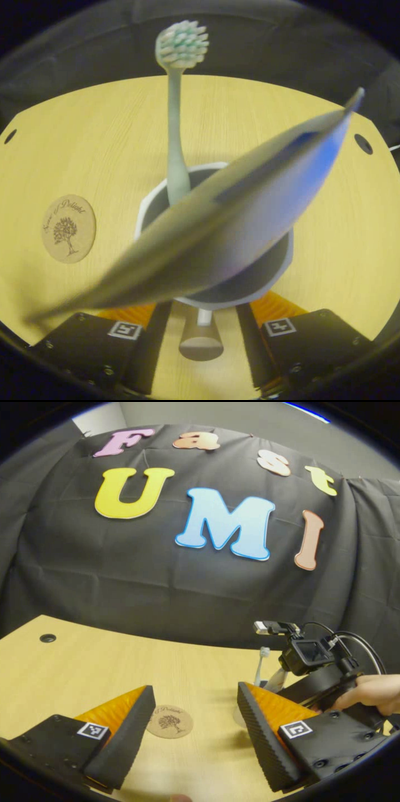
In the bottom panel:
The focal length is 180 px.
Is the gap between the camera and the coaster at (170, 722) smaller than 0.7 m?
yes

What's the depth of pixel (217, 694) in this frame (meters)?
0.420 m

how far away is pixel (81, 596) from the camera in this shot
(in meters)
0.684 m

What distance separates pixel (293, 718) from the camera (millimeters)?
74 mm

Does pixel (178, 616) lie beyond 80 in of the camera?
no

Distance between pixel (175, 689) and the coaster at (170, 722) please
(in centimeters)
12.2 cm

